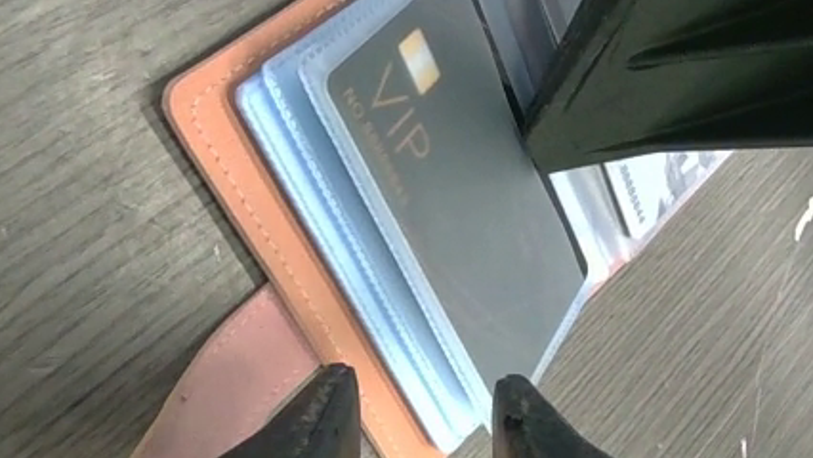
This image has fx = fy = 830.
pointing line of jaws within 2 inches of the black VIP credit card located at 415,88 yep
How much more forward travel do the fingers need to be level with the black VIP credit card located at 415,88? A rough figure will do. approx. 2 inches
